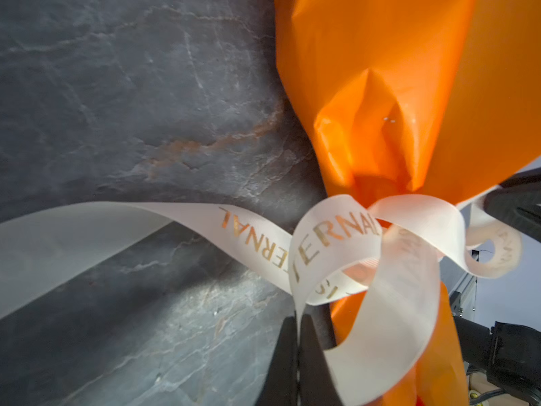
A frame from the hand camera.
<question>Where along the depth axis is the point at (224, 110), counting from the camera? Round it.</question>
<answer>about 0.12 m</answer>
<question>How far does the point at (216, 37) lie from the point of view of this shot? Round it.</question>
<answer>about 0.11 m</answer>
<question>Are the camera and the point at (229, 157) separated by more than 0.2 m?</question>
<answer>no</answer>
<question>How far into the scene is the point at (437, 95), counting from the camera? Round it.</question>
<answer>about 0.09 m</answer>
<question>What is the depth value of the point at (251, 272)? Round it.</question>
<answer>about 0.14 m</answer>
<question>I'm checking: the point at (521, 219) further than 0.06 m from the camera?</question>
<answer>yes</answer>
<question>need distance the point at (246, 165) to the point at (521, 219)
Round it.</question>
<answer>about 0.17 m</answer>
